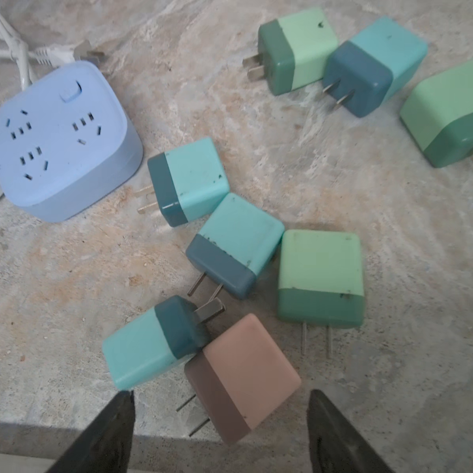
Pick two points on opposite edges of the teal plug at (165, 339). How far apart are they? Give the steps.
Real size ~ 2.8 cm
Edge pixels: (147, 310), (179, 362)
Size in pixels = sqrt((179 - 147)**2 + (362 - 310)**2) = 61 px
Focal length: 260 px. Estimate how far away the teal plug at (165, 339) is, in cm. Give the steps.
Distance from the camera = focal length * real size / size in pixels = 260 * 2.8 / 61 = 11.9 cm
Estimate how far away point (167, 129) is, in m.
0.210
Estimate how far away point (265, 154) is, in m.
0.190
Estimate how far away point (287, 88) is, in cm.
19.6
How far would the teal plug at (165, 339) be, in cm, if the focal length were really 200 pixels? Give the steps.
Distance from the camera = focal length * real size / size in pixels = 200 * 2.8 / 61 = 9.2 cm
